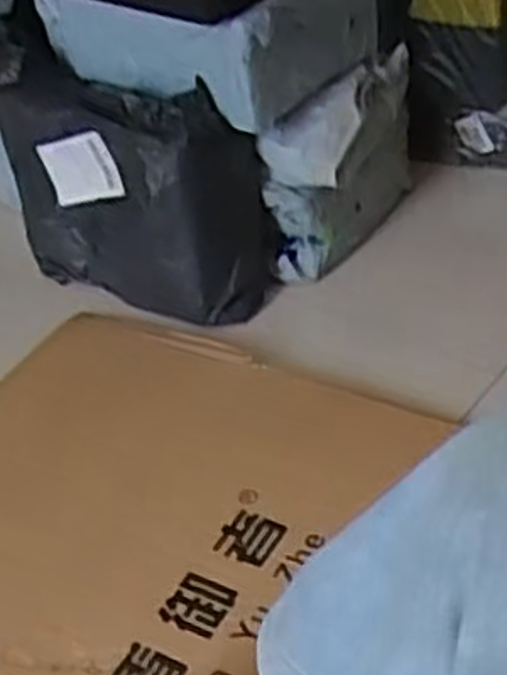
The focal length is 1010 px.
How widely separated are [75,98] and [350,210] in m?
0.358

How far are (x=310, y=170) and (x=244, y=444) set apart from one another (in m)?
0.360

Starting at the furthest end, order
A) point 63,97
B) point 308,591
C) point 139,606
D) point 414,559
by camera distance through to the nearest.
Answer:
point 63,97 > point 139,606 > point 308,591 > point 414,559

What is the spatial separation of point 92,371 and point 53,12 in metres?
0.418

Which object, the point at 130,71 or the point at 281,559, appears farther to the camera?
the point at 130,71

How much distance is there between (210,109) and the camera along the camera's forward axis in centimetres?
118.6

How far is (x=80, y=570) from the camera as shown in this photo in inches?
38.70

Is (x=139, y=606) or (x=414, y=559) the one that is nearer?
(x=414, y=559)

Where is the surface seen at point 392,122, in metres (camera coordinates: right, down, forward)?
(0.185, -0.277, 1.363)

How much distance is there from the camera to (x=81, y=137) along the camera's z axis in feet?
4.045

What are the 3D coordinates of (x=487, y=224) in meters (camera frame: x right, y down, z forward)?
(0.346, -0.165, 1.499)

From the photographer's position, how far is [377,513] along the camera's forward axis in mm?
523

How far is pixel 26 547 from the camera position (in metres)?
1.021

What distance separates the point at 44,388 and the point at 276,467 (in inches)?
12.43

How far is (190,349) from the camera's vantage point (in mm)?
1226

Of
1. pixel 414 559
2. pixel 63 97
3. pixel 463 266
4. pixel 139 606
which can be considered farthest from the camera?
pixel 463 266

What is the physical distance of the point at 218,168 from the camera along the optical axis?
3.974 feet

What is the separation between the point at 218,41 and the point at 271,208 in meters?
0.222

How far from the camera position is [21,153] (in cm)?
134.4

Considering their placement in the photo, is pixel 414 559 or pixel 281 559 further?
pixel 281 559

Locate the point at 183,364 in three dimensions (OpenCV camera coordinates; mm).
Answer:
(-81, 34, 1200)

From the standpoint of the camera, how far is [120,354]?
124.3 centimetres

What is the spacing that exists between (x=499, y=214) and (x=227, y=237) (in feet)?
1.522
